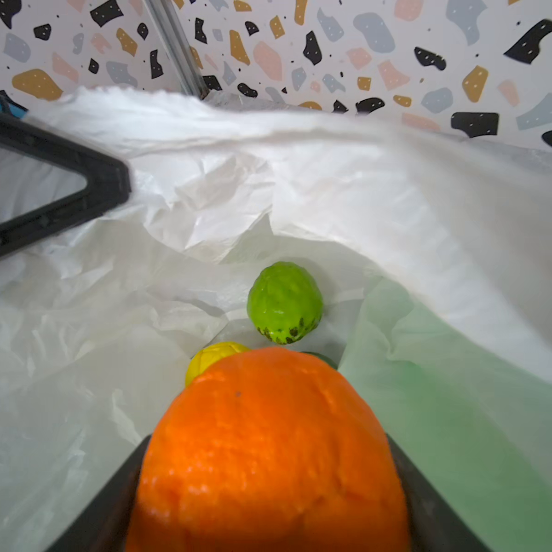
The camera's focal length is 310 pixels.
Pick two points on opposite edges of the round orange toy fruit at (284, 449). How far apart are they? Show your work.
Physical span: about 5.7 cm
Edge pixels: (148, 449), (389, 449)
Apparent span = 389 - 148 = 241 px
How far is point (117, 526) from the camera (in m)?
0.066
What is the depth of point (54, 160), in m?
0.109
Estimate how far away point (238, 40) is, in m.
0.526
